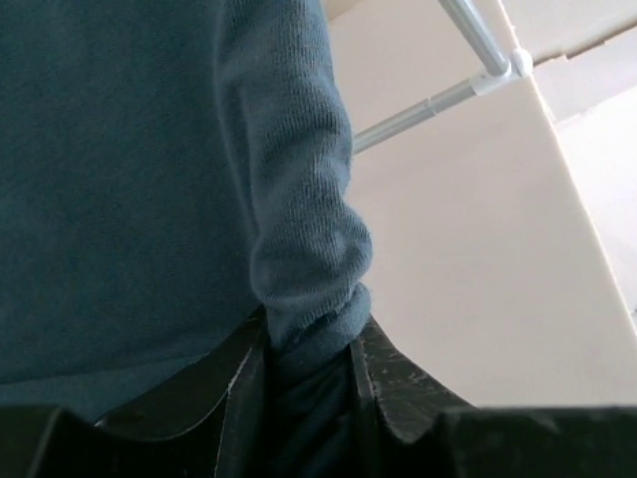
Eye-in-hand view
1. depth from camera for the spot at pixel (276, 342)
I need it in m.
0.112 meters.
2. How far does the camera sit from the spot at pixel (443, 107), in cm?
60.4 centimeters.
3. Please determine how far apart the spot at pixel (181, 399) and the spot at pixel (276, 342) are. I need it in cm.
3.3 centimeters.
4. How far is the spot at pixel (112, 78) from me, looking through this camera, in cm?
14.8 centimeters.
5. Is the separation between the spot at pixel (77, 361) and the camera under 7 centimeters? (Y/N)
N.
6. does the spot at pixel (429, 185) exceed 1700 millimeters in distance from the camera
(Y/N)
N.
